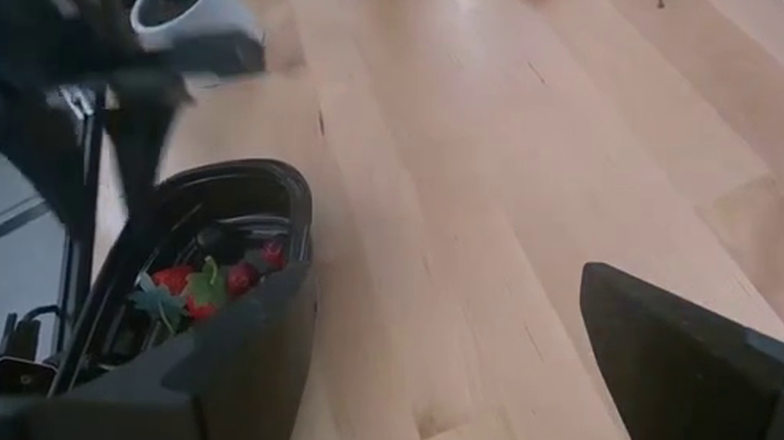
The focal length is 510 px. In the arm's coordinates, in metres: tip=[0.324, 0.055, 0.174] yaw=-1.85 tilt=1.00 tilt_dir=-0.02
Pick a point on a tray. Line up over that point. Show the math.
Tray: at (258, 187)
Spot straight below the gripper: (572, 436)
Error right in the picture: about -0.178 m
Error up in the picture: about 0.164 m
Picture right, in the arm's axes = (cos(yaw), sin(yaw)) = (cos(-1.85), sin(-1.85)) = (-0.276, -0.961)
Picture up, in the arm's axes = (-sin(yaw), cos(yaw)) = (0.961, -0.276)
Move = error right * picture right + error up * picture up = -0.178 * (-0.276, -0.961) + 0.164 * (0.961, -0.276) = (0.207, 0.126) m
New position = tip + move = (0.324, 0.055) + (0.207, 0.126) = (0.531, 0.181) m
Distance to move = sqrt(0.207^2 + 0.126^2) = 0.242 m
Lined up already (within 0.02 m)? 0.242 >= 0.02, so no
